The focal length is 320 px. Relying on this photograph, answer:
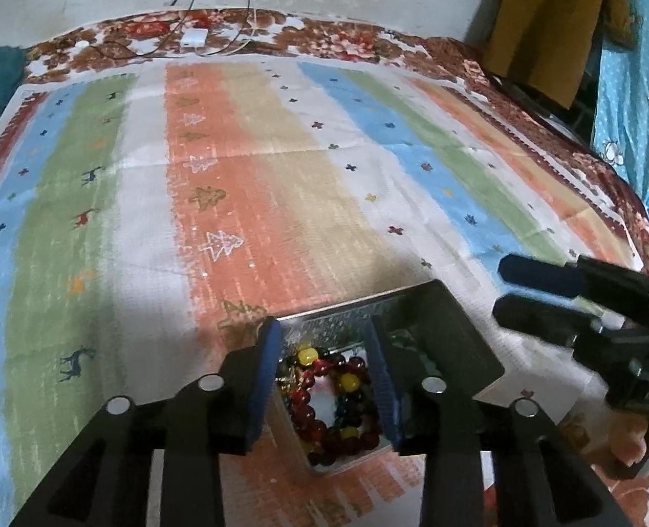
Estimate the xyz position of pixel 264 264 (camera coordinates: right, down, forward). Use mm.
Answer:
(-54, 1, 279)

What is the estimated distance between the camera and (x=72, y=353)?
175 mm

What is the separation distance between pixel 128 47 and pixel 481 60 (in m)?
1.291

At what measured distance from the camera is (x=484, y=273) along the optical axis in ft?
1.079

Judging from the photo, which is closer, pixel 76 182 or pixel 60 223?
pixel 60 223

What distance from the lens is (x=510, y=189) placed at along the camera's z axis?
1.642 ft

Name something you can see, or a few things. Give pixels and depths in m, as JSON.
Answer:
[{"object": "striped cloth", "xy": [265, 178], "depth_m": 0.357}, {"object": "dark lid", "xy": [439, 336], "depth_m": 0.227}, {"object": "open metal tin", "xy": [342, 309], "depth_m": 0.196}]

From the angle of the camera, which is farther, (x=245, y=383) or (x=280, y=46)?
(x=280, y=46)

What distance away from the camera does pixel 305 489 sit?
16.4 cm

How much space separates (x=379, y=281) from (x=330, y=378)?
110 mm

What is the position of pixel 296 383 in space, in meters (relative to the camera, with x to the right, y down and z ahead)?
(-0.019, 0.083, 0.206)

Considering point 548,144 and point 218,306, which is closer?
point 218,306

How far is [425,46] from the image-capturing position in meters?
0.960

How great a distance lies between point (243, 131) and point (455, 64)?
3.344 feet

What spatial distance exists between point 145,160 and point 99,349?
25.0cm

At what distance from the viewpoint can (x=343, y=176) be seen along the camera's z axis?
392mm

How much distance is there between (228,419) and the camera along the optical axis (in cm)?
6.7

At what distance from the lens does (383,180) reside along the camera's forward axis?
40.6 cm
